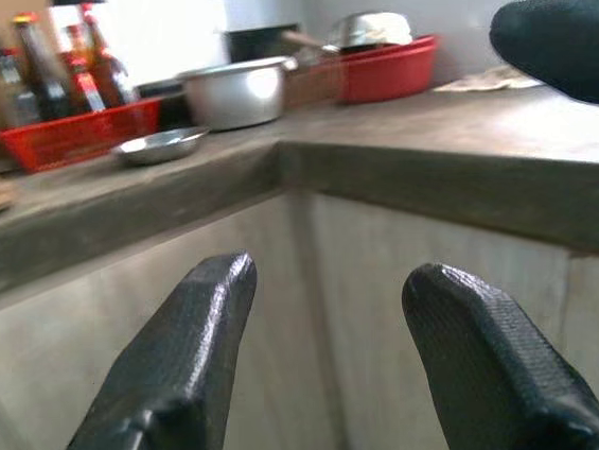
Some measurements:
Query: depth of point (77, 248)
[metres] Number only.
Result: 0.551
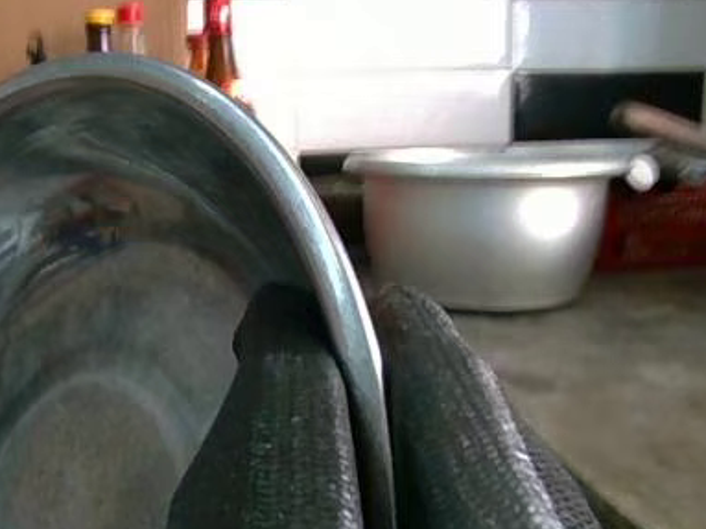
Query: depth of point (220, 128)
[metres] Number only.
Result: 0.099
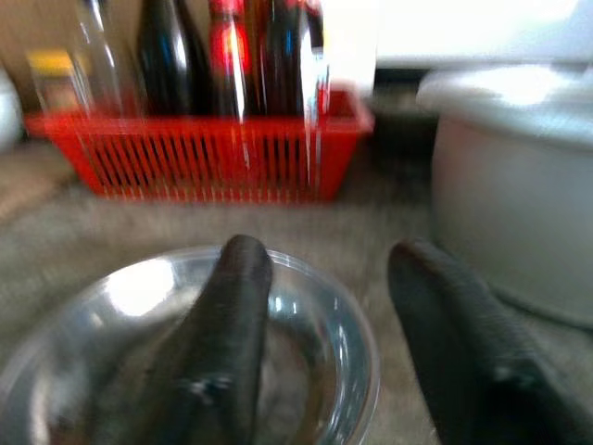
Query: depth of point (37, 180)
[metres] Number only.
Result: 0.394
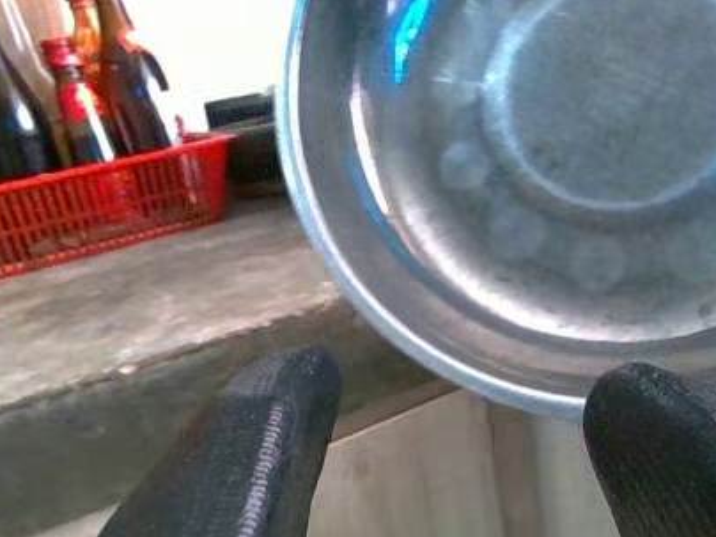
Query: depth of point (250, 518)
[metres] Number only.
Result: 0.062
